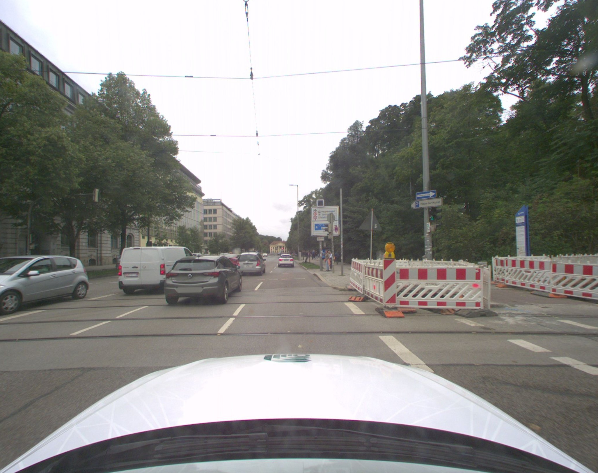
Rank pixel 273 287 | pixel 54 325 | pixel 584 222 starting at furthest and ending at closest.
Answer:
pixel 584 222 → pixel 273 287 → pixel 54 325

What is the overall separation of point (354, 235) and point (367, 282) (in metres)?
20.9

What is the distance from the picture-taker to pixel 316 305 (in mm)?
7793

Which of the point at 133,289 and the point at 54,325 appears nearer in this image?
the point at 54,325

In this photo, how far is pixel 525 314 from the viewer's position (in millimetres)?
6463

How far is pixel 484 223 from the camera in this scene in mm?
14758

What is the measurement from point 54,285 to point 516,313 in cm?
1271

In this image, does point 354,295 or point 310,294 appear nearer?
point 354,295

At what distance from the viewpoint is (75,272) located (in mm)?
9290

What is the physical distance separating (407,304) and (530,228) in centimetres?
883

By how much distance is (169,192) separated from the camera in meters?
27.5

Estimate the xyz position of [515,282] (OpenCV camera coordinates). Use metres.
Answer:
(7.60, 1.61, 10.39)

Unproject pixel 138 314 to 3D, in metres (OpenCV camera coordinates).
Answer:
(-3.98, 1.89, 6.68)

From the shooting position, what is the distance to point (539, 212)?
46.5ft

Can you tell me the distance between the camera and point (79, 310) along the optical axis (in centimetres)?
731

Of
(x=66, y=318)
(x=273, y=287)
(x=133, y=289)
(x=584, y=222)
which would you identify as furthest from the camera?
(x=584, y=222)

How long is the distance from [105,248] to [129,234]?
760 cm

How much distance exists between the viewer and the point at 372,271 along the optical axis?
8.08 m

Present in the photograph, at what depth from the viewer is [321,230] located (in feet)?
77.5

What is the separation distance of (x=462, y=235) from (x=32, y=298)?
19072 millimetres

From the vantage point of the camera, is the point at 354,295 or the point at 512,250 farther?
the point at 512,250

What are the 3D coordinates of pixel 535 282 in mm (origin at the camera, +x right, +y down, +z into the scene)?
(9165, 1785, 11477)

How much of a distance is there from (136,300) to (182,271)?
2.92 m
